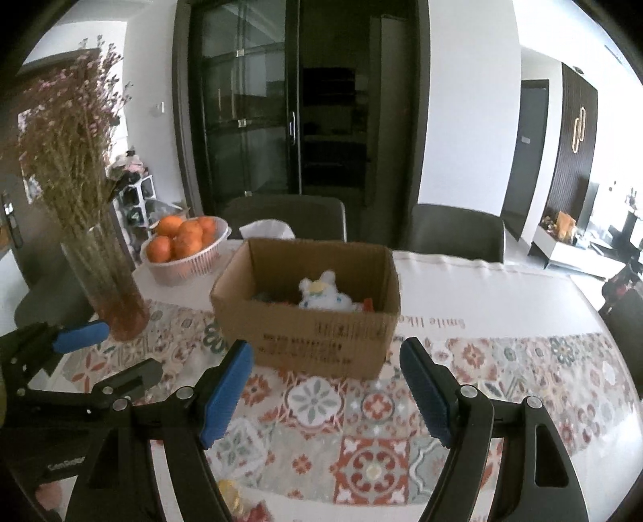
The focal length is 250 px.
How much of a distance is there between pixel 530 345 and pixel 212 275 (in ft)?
2.453

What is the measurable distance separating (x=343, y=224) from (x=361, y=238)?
46.61 inches

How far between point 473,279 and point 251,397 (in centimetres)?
56.9

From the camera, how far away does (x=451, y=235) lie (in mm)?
674

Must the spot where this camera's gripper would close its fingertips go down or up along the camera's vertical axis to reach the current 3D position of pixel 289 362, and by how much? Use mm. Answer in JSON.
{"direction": "down", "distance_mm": 90}

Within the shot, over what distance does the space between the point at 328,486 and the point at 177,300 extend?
0.475 metres

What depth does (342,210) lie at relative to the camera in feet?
2.176

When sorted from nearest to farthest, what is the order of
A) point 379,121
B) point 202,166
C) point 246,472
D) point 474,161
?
point 246,472, point 474,161, point 379,121, point 202,166

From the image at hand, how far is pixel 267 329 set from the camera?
30.3cm

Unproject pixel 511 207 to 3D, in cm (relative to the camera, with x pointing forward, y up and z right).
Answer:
(247.2, 90.5, 244.3)

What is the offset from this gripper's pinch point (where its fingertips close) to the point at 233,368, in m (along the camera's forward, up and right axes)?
(-0.037, -0.002, -0.039)

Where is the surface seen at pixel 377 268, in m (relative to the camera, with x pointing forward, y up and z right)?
(0.393, 0.013, 0.084)

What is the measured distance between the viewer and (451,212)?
67.2cm

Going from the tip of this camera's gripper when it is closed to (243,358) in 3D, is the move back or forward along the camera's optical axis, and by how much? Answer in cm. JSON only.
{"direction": "back", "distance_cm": 2.5}

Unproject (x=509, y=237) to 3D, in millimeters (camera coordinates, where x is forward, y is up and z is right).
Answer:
(2473, 499, 2331)

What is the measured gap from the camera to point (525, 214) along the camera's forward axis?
2185 mm

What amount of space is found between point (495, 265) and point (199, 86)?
189.6cm

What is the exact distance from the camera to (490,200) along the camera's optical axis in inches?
49.28

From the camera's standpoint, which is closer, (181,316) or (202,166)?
(181,316)

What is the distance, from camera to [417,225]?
0.672 m

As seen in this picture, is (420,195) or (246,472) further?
(420,195)

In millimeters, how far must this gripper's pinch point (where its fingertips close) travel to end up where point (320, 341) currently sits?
179

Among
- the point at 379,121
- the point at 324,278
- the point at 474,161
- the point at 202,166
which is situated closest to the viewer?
the point at 324,278

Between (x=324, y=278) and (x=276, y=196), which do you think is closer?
(x=324, y=278)

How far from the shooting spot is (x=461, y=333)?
1.383 feet

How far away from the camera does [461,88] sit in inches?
35.21

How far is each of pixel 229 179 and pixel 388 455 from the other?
5.725 feet
